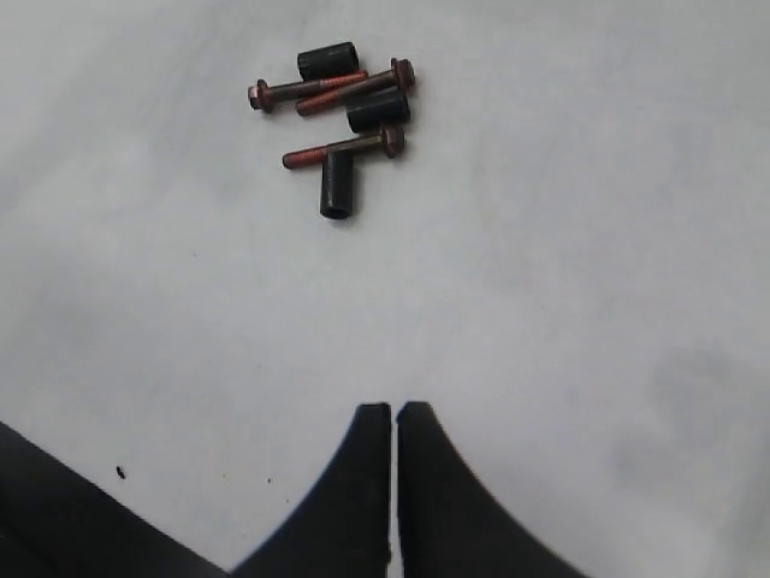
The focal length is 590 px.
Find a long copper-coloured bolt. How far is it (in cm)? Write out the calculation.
Location: (400, 77)
Edges: (310, 115), (411, 68)
Span in pixels = sqrt((411 - 310)^2 + (115 - 68)^2) = 111 px
True span: about 6.7 cm
Distance = focal length * true span / span in pixels = 590 * 6.7 / 111 = 35.6 cm
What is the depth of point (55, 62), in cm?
42.7
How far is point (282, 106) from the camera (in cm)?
36.3
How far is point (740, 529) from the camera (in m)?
0.24
